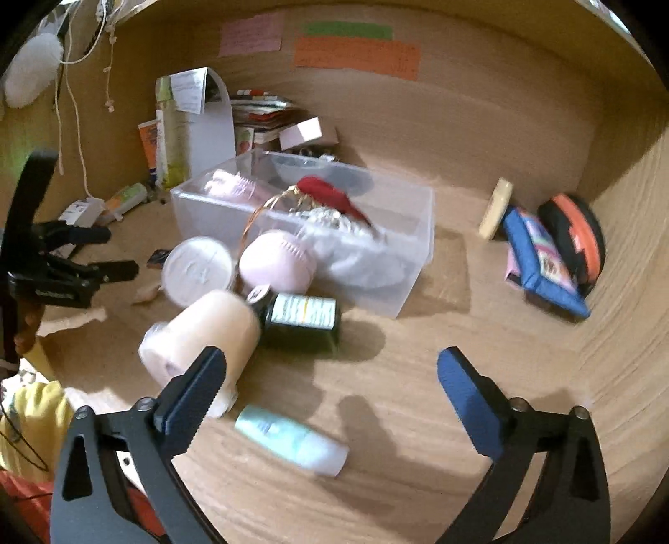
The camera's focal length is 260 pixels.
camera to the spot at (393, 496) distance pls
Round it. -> approx. 12 cm
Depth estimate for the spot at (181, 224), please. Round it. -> approx. 25 cm
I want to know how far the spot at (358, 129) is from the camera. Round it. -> approx. 38 cm
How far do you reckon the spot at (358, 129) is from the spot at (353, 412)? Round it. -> approx. 40 cm
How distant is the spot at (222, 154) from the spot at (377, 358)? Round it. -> approx. 36 cm
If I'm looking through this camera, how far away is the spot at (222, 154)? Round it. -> approx. 35 cm
